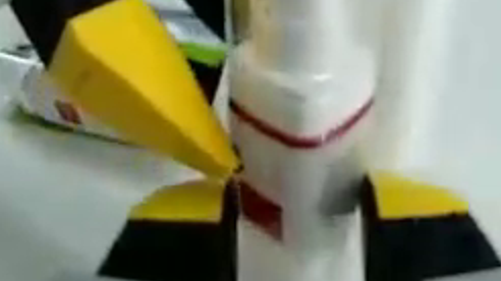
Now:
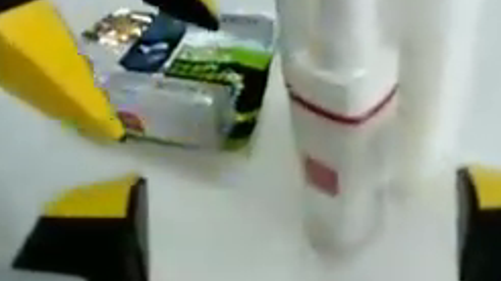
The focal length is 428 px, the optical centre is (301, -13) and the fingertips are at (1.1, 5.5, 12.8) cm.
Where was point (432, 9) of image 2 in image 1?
out of view
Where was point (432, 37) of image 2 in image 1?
[404, 16]
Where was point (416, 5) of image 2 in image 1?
out of view
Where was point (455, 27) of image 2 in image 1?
[427, 4]
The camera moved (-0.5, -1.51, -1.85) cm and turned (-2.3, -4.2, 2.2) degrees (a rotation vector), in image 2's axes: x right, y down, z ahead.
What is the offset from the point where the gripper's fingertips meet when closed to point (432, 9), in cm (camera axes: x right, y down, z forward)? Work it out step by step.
In image 1: out of view, so can't triangulate
Estimated depth ≈ 13.5 cm
Right of the camera ≈ 4.3 cm
Down from the camera ≈ 0.7 cm
Offset = (right, down, depth) - fingertips = (4.3, 0.7, 13.5) - (1.1, 5.5, 12.8) = (3.2, -4.8, 0.7) cm
Between the fingers? no
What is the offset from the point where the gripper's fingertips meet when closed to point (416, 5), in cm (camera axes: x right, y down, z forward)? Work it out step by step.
In image 1: out of view, so can't triangulate
Estimated depth ≈ 13.7 cm
Right of the camera = (x - centre x) × depth / focal length = (416 - 301) × 13.7 / 428 = 3.7 cm
Down from the camera = (y - centre y) × depth / focal length = (5 - (-13)) × 13.7 / 428 = 0.6 cm
Offset = (right, down, depth) - fingertips = (3.7, 0.6, 13.7) - (1.1, 5.5, 12.8) = (2.6, -4.9, 0.9) cm
Between the fingers? no
